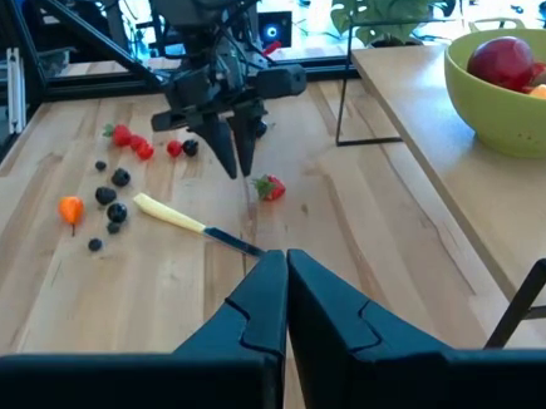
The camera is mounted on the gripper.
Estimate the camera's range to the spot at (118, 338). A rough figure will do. 0.38 m.
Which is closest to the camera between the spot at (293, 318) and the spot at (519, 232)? The spot at (293, 318).
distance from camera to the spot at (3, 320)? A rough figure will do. 0.39 m.
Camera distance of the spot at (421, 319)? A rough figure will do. 0.40 m.
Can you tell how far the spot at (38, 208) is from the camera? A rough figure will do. 0.52 m.
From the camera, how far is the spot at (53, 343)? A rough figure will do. 0.38 m.
